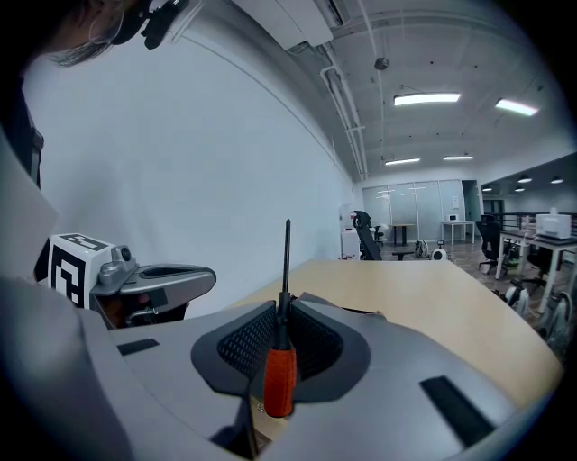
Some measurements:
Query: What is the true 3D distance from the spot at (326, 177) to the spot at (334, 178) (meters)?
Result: 0.494 meters
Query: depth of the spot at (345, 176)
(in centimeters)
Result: 325.6 centimeters
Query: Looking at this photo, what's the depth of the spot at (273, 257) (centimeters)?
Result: 78.1 centimeters
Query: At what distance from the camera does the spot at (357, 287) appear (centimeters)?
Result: 54.2 centimeters
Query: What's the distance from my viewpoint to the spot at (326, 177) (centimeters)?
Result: 179.7 centimeters
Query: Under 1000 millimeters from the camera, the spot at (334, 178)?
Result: no
